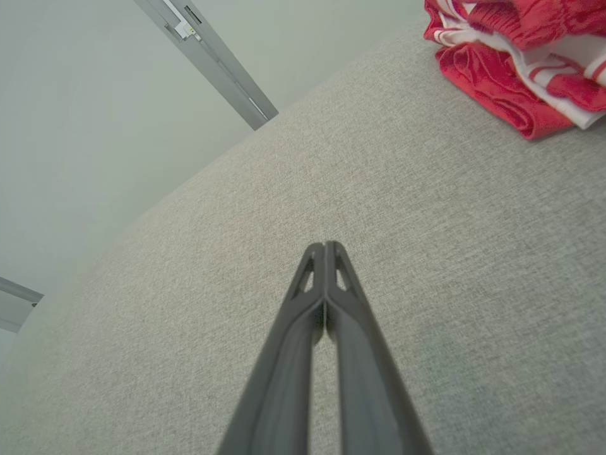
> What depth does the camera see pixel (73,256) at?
0.892 metres
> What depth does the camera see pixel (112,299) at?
0.332 metres
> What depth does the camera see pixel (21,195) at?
0.741 metres
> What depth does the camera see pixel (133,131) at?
0.664 metres
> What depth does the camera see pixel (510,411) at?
0.102 metres
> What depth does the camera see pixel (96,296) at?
0.367 metres
